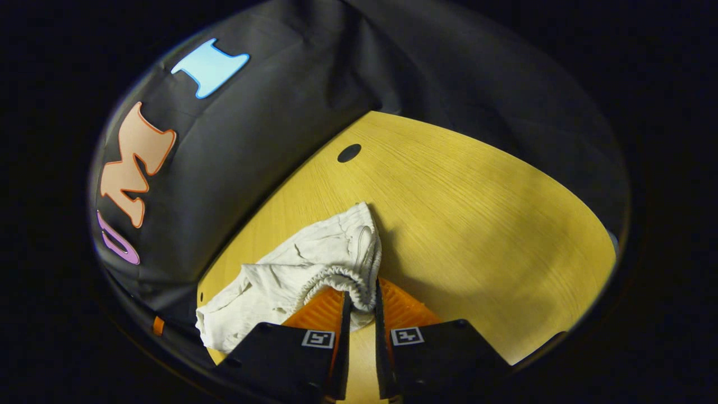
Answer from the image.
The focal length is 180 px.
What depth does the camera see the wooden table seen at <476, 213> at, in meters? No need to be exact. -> 0.14 meters
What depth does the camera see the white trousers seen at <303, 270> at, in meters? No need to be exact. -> 0.18 meters
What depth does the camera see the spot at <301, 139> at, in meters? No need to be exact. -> 0.35 meters
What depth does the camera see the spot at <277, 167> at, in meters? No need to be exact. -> 0.37 meters
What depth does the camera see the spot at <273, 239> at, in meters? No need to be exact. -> 0.29 meters
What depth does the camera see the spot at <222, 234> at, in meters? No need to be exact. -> 0.40 meters
